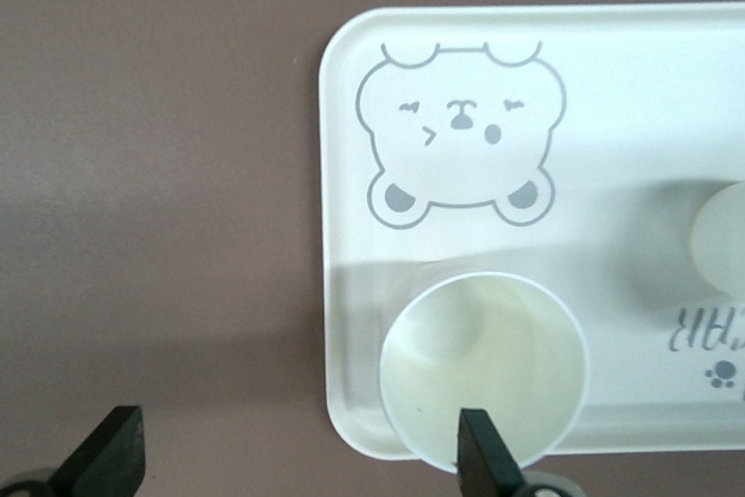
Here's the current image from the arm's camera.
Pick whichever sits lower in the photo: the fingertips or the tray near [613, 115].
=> The fingertips.
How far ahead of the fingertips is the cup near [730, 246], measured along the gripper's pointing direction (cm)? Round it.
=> Around 8 cm.
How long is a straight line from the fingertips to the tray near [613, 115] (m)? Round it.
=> Around 0.22 m.
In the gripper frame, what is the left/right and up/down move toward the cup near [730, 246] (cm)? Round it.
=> Right by 19 cm, then up by 5 cm.
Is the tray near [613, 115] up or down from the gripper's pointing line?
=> Up.
